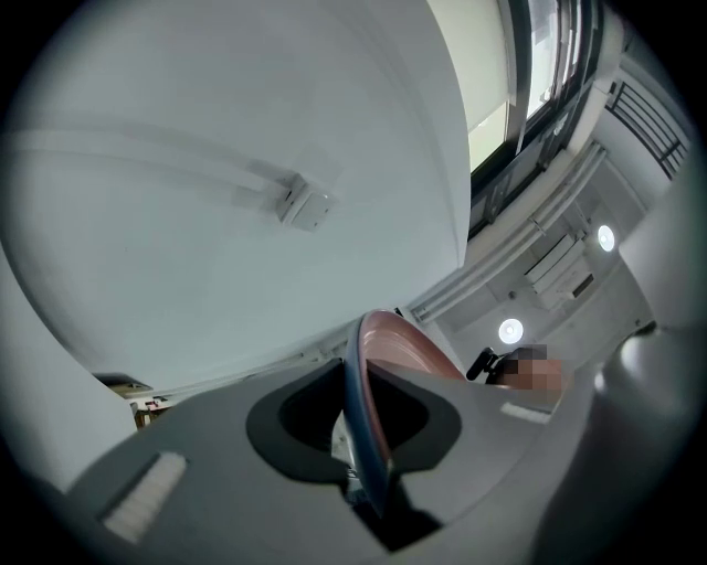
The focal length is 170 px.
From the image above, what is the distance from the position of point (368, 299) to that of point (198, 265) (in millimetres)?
1064

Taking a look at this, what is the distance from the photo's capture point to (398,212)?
48.5 centimetres

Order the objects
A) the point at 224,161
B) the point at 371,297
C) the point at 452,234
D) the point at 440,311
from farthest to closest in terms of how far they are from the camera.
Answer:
the point at 440,311 > the point at 371,297 > the point at 452,234 > the point at 224,161

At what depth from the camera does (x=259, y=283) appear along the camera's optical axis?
438mm

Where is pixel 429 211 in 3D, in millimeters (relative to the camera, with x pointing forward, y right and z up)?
(564, 299, 260)

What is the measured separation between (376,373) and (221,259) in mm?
374

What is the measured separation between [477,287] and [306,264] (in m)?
3.56

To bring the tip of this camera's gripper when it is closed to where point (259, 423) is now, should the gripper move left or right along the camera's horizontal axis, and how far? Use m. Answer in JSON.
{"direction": "left", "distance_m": 0.040}

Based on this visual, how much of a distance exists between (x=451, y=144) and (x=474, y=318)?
163.13 inches

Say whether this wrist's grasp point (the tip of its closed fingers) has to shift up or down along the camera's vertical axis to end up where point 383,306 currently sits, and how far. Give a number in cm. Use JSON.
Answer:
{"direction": "down", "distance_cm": 23.9}

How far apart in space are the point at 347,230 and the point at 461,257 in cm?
202.0

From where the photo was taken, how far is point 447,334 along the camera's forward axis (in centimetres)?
347.0

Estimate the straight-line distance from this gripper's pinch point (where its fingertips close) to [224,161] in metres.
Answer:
0.29

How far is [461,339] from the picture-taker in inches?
133.56

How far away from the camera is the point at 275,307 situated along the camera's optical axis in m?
0.61

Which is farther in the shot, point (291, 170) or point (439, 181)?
point (439, 181)

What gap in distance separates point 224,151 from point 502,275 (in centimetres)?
449.8

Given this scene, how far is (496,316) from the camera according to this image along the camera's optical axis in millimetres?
3006

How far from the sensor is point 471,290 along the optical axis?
291.3 centimetres

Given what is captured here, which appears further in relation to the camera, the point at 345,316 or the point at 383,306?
the point at 383,306

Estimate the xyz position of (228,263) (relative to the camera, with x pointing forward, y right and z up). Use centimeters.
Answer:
(32.1, -27.0, 3.8)

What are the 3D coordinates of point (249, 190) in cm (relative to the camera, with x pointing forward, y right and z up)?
(22.6, -16.3, 14.6)

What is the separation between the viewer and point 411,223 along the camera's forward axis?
1.907 feet

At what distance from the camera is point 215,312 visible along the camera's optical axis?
43.6cm

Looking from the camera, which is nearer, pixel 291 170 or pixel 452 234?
pixel 291 170

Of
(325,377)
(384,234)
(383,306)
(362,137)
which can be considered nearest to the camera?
(325,377)

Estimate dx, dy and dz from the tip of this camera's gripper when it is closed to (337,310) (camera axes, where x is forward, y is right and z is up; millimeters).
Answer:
(961, -87, -145)
